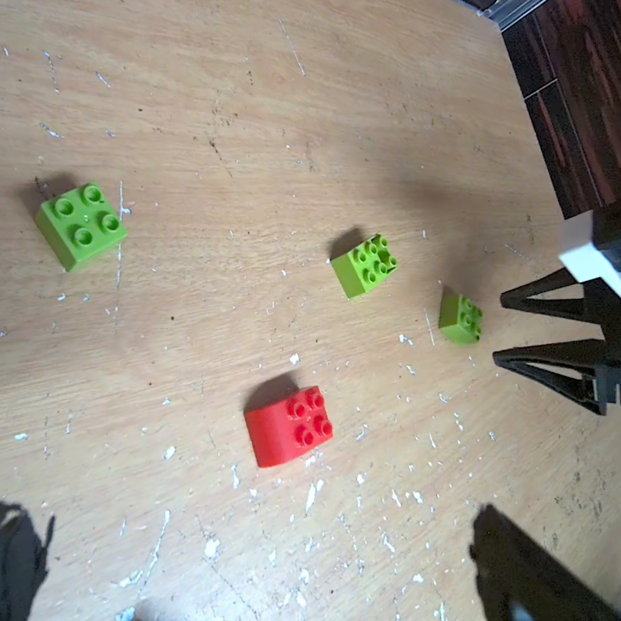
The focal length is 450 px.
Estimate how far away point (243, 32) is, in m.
0.361
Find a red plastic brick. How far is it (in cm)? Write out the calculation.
Location: (288, 428)
Endpoints: (252, 443), (325, 413)
Size in pixels = √((325 − 252)² + (443 − 413)²) = 79 px
True size ≈ 5.0 cm
Depth = focal length × true size ÷ size in pixels = 450 × 5.0 ÷ 79 = 28.5 cm
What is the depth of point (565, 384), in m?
0.327
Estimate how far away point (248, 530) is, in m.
0.256
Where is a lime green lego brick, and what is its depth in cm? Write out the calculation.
Location: (81, 226)
Endpoints: (48, 243), (109, 205)
Size in pixels = √((109 − 48)² + (243 − 205)²) = 72 px
True size ≈ 3.5 cm
Depth = focal length × true size ÷ size in pixels = 450 × 3.5 ÷ 72 = 21.9 cm
